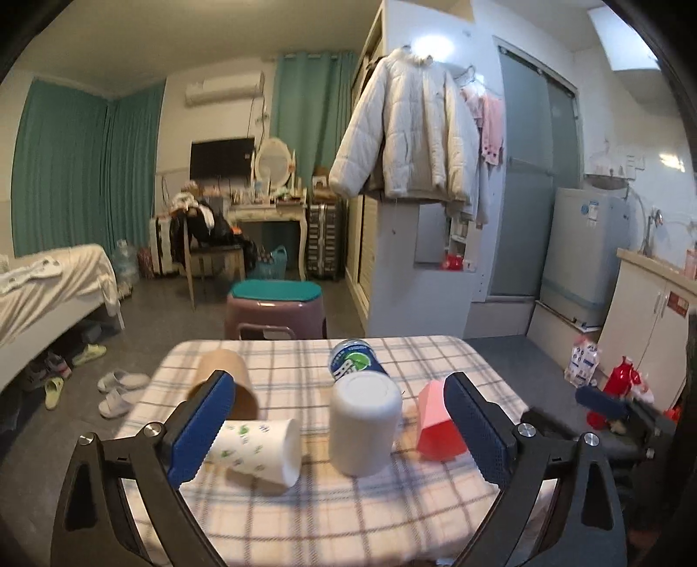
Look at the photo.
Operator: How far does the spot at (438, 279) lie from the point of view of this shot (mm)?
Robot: 1365
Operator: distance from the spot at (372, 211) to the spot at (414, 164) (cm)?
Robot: 66.8
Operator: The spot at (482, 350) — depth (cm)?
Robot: 145.3
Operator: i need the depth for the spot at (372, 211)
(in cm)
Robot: 165.7
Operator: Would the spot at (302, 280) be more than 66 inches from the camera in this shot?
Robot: Yes.
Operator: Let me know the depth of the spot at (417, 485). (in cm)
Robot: 22.4
